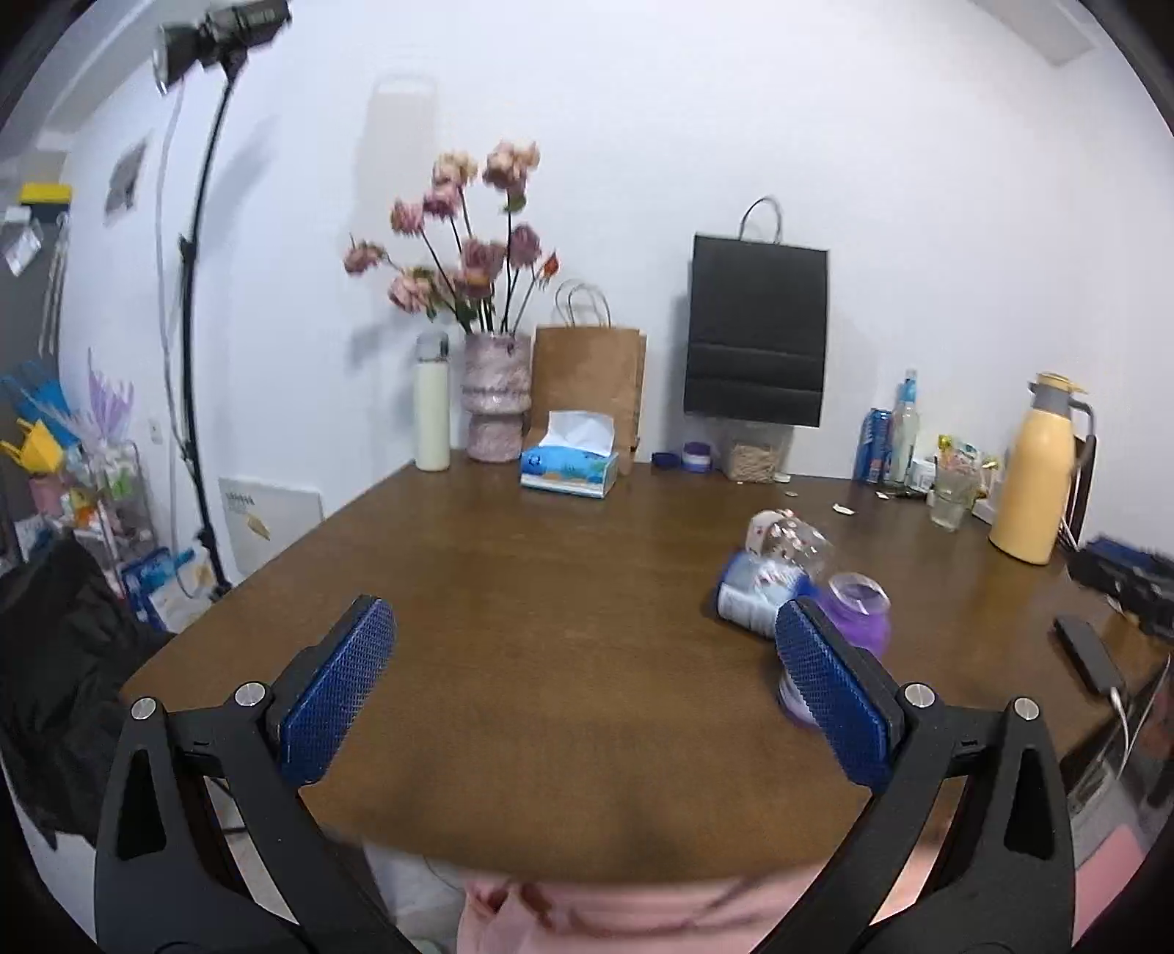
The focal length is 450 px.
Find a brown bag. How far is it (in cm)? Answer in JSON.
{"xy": [588, 382], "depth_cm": 80.6}
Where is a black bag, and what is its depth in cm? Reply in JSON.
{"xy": [756, 338], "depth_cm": 71.3}
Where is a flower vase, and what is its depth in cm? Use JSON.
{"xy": [496, 397], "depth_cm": 78.0}
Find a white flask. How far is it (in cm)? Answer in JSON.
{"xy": [434, 412], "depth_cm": 72.9}
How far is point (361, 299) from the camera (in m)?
0.860
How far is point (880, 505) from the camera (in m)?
0.712
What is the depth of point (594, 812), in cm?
19.2
